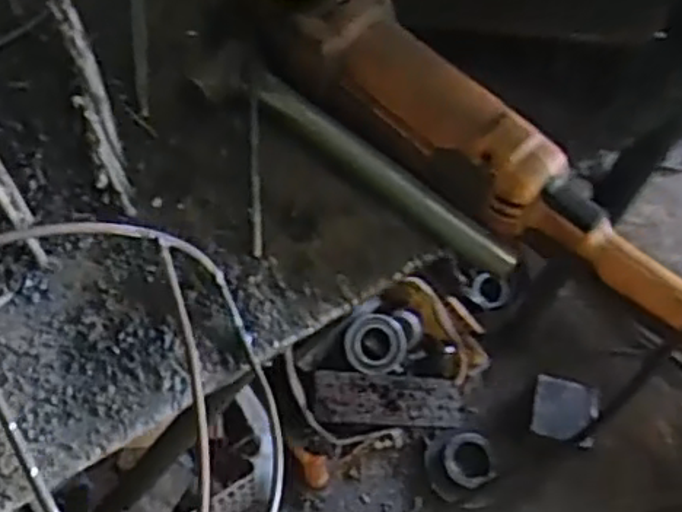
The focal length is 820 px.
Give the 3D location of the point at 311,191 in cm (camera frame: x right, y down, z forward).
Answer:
(-1.9, -4.1, 51.8)

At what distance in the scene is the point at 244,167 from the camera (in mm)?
524

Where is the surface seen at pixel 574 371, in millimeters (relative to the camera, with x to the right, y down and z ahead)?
(395, 195, 1386)

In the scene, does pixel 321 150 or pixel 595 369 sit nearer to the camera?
pixel 321 150

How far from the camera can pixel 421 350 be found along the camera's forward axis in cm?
122.8

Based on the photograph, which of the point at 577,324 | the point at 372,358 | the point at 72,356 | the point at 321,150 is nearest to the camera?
the point at 72,356

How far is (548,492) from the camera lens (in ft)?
4.361

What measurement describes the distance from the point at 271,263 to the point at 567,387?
885 mm

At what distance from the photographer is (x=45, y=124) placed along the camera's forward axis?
20.80 inches

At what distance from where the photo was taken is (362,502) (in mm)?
1283

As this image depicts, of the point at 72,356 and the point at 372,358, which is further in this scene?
the point at 372,358

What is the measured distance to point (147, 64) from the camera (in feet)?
1.803

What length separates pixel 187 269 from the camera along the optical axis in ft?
1.582

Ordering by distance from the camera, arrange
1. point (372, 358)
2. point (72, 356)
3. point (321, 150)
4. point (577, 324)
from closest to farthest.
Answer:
1. point (72, 356)
2. point (321, 150)
3. point (372, 358)
4. point (577, 324)

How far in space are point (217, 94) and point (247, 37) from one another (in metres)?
0.042

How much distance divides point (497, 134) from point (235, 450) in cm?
77.7

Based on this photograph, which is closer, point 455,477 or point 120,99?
point 120,99

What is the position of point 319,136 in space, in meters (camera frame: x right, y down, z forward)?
(-0.013, -0.076, 0.519)

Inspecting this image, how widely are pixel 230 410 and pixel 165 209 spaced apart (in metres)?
0.668

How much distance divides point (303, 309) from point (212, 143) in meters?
0.132

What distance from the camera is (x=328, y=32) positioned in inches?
19.59

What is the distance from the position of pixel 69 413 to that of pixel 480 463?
0.943m

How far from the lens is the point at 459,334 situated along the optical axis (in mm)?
1238
